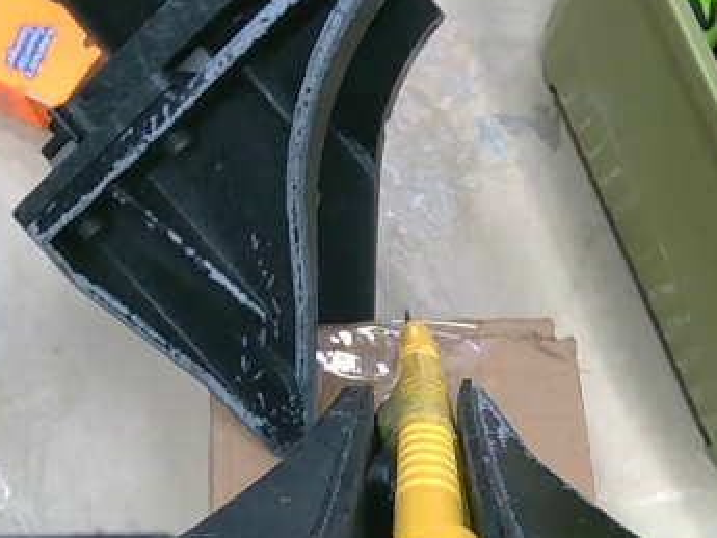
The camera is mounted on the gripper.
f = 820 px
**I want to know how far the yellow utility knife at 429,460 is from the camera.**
Looks like 111 millimetres.

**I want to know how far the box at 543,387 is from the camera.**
Looks like 222 millimetres.

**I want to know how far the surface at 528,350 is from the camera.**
Looks like 226 millimetres.

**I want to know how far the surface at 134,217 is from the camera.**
Looks like 197 millimetres.

